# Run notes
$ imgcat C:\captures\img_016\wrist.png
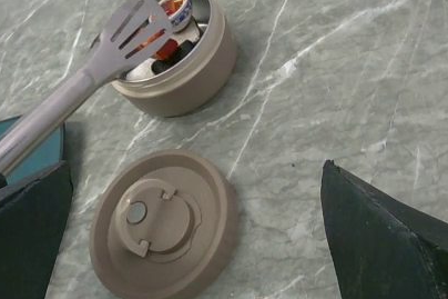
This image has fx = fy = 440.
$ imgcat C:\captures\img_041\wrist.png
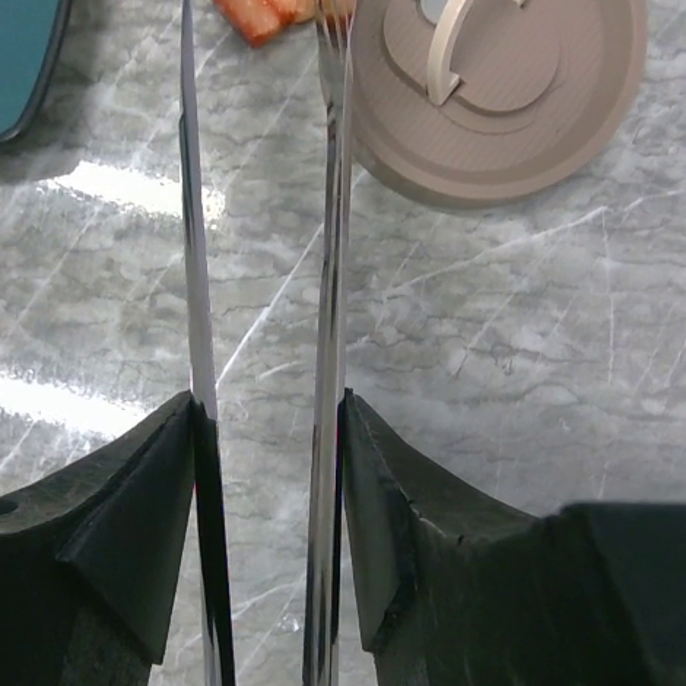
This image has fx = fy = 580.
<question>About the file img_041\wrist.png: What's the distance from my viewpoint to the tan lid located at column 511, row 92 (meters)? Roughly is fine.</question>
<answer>0.20 m</answer>
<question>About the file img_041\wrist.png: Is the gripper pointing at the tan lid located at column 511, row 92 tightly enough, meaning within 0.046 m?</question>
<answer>No</answer>
